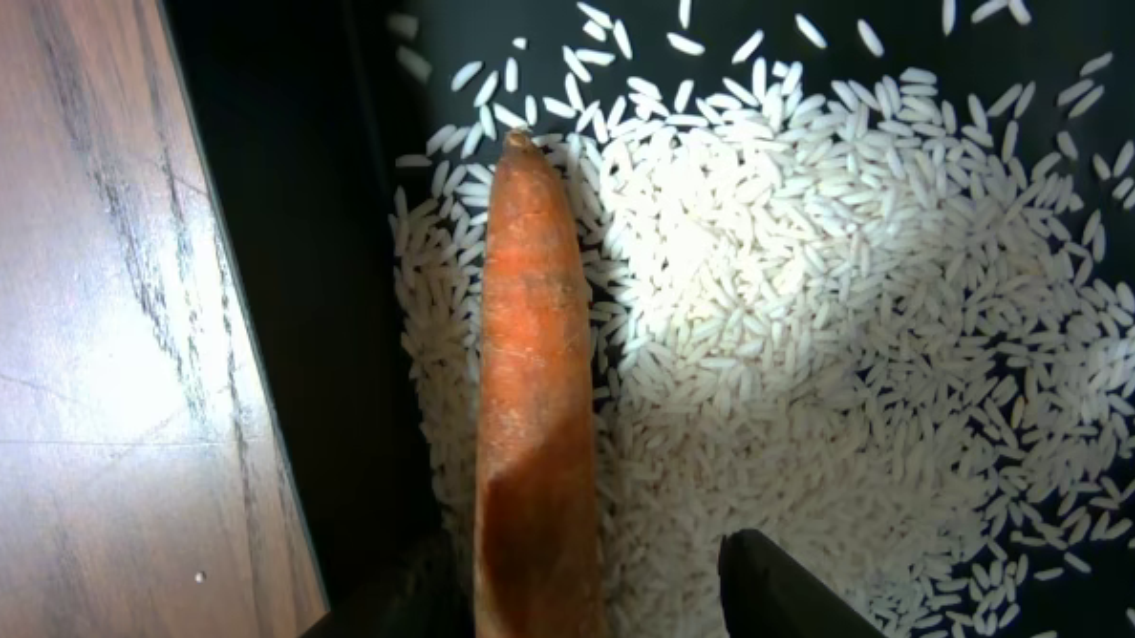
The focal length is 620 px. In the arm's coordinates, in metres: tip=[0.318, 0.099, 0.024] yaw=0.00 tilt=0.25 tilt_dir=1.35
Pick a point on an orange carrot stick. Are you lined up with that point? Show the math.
Orange carrot stick: at (537, 602)
Spot straight below the gripper: (574, 528)
Offset right in the image: about -0.007 m
Offset up in the image: about -0.013 m
Image right, in the arm's axes = (cos(yaw), sin(yaw)) = (cos(0.00), sin(0.00)) = (1.000, 0.000)
Image up, in the arm's axes = (-sin(yaw), cos(yaw)) = (0.000, 1.000)
Move = offset right * image right + offset up * image up = -0.007 * (1.000, 0.000) + (-0.013) * (0.000, 1.000) = (-0.007, -0.013) m
New position = tip + move = (0.318, 0.099) + (-0.007, -0.013) = (0.311, 0.086) m
Length of the move = sqrt((-0.007)^2 + (-0.013)^2) = 0.015 m
Lined up (within 0.02 m)? 0.015 < 0.02, so yes
